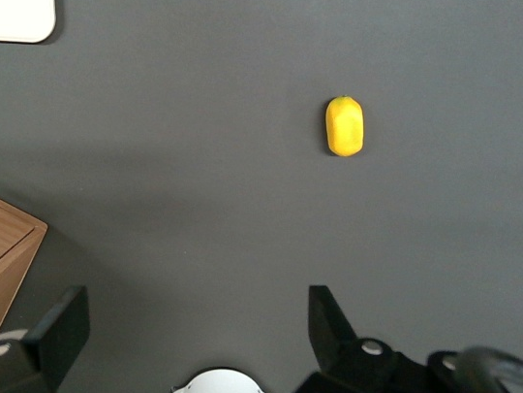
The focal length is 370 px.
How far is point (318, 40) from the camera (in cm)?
49.2
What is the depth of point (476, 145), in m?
0.53
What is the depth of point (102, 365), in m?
0.66
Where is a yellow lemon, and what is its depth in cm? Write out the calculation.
Pixel: (343, 114)
Endpoints: (344, 96), (344, 155)
Apparent size = 155 - 96 = 59 px
Physical size ~ 7.8 cm
Distance = focal length * physical size / apparent size = 370 * 7.8 / 59 = 48.9 cm
